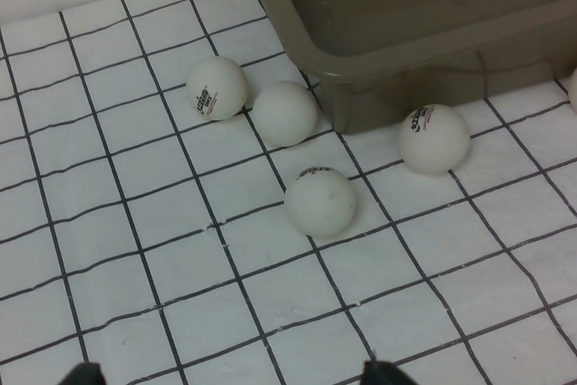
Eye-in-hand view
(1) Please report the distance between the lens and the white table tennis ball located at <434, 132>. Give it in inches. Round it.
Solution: roughly 15 in
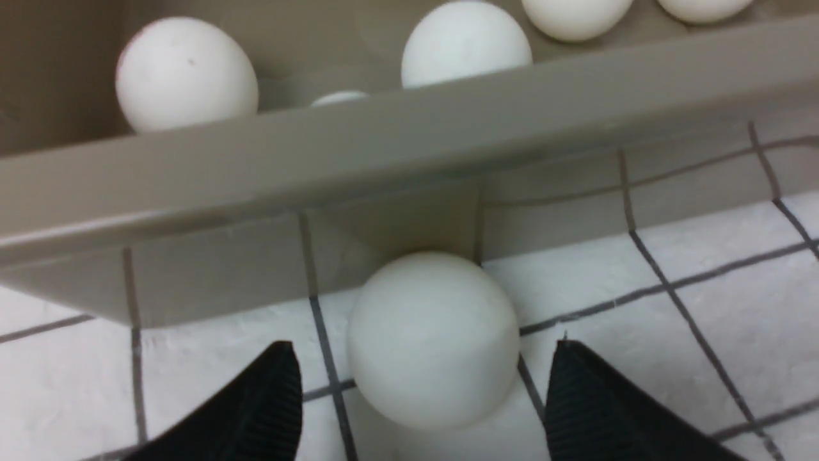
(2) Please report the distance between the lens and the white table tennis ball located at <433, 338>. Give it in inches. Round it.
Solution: roughly 5 in
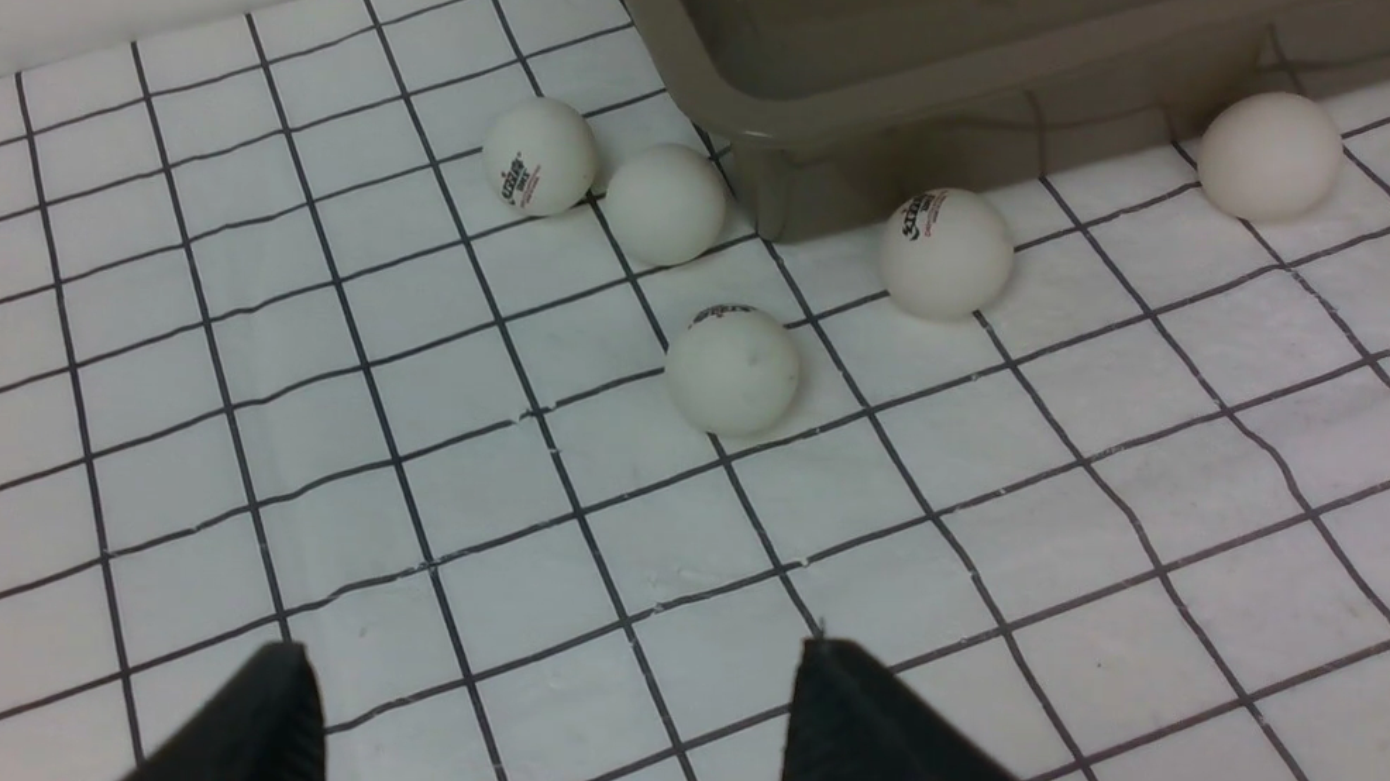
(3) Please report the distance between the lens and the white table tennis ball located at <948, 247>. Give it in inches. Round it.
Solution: roughly 15 in
